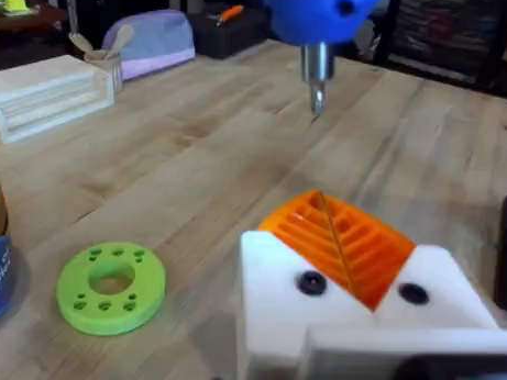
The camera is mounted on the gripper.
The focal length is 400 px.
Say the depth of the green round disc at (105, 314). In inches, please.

around 12.1 inches

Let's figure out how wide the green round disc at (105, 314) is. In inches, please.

around 3.4 inches

